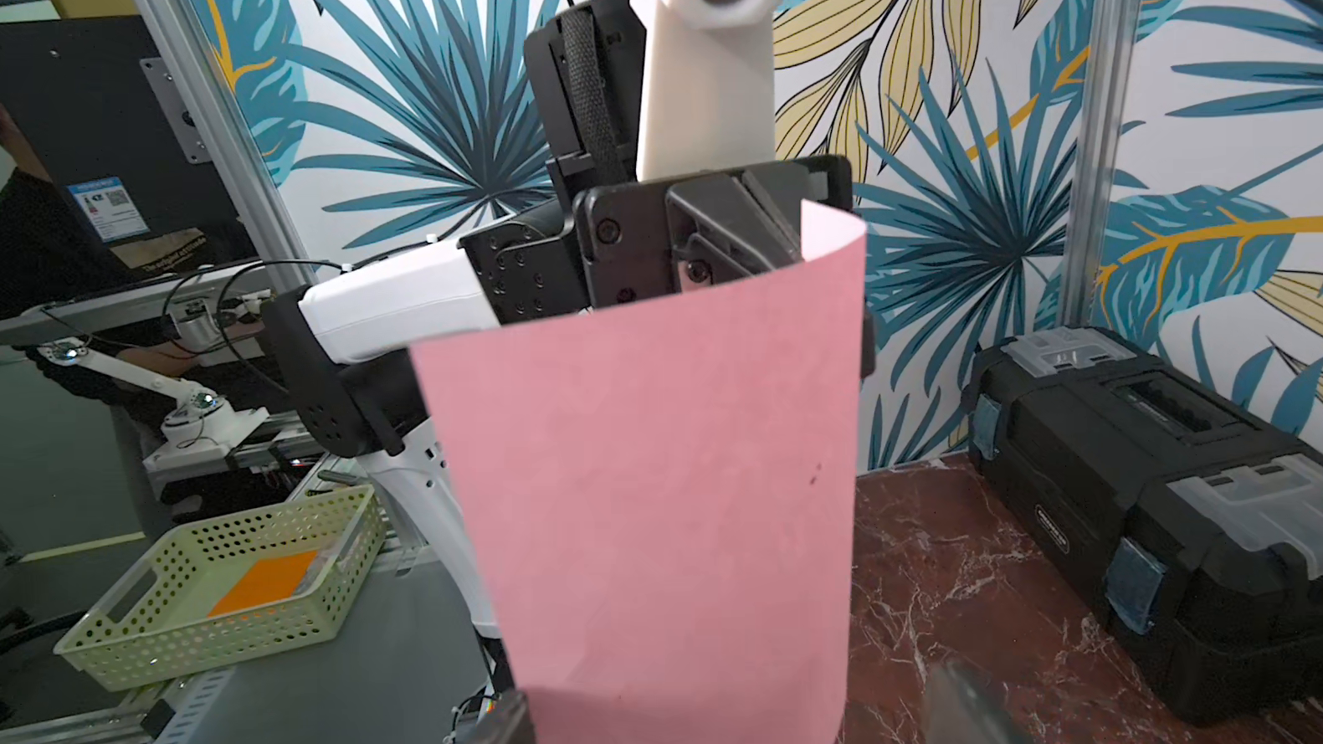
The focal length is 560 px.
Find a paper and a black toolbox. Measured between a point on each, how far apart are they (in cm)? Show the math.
Paper: at (105, 204), depth ≈ 68.9 cm
Black toolbox: at (1255, 566), depth ≈ 43.3 cm
Gap across the image ≈ 121.8 cm
Depth gap = 68.9 - 43.3 = 25.6 cm
Straight-line distance = √(gap across the image² + depth gap²) = √(121.8² + 25.6²) = 124.5 cm
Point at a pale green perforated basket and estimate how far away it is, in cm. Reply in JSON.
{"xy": [145, 637], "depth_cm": 66.9}
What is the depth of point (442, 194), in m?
0.671
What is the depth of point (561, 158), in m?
0.268
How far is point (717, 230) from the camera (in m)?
0.158
